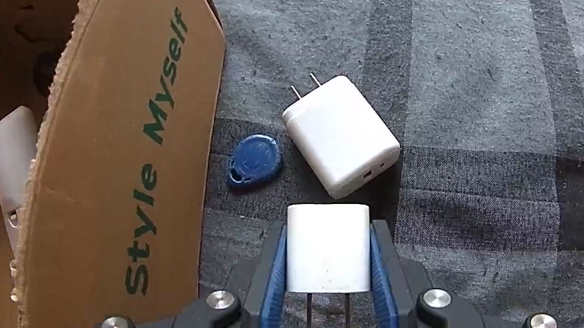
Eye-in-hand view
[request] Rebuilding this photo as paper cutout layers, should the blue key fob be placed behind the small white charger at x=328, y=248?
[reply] yes
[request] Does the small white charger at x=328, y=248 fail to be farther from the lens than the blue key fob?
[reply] yes
